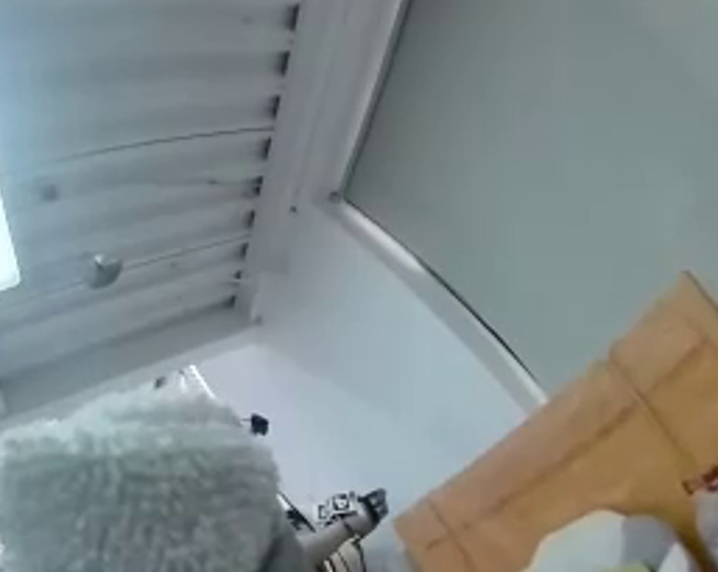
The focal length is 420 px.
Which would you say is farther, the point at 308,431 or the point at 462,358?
the point at 308,431

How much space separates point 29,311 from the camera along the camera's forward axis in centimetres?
190.0

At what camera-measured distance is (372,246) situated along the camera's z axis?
98.65 inches

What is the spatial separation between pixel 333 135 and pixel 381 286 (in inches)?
34.37

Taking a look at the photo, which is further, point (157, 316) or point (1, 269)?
point (157, 316)

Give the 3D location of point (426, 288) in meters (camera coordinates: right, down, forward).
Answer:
(0.339, 0.010, 2.349)

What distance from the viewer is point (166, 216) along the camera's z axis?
232.9 cm

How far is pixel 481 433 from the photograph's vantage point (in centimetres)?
210.2

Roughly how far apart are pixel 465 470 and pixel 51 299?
2.43 m

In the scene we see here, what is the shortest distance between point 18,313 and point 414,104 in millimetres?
2366

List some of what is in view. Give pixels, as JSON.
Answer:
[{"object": "cloth", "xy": [138, 525]}]

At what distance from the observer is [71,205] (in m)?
1.81

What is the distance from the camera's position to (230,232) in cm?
281.0

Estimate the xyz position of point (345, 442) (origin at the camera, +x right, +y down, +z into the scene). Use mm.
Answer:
(-52, 1032, 2825)

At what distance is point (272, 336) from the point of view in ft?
10.58

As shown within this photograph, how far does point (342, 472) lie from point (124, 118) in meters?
2.56

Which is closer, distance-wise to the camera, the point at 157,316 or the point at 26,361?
the point at 26,361

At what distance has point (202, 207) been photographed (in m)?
2.50
